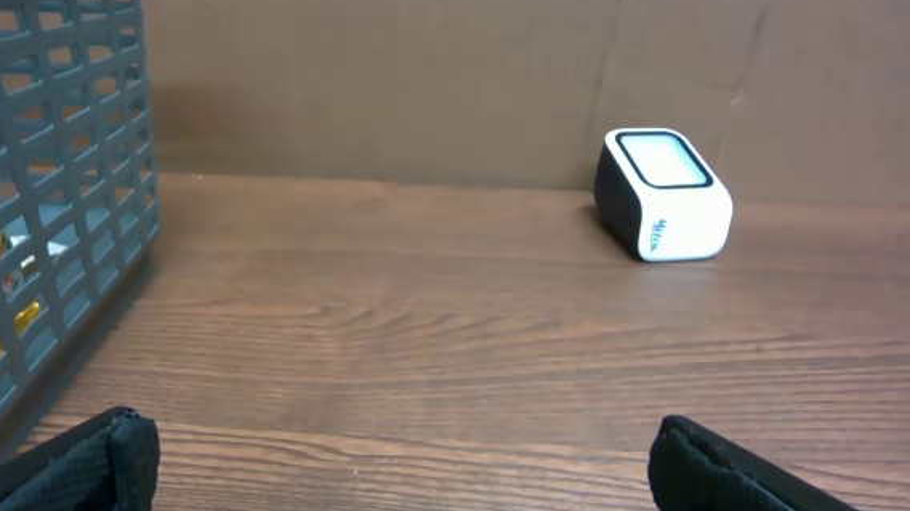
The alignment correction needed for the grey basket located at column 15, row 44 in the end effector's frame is 175 millimeters left and 55 millimeters up.
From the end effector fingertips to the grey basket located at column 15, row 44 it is 258 millimeters.
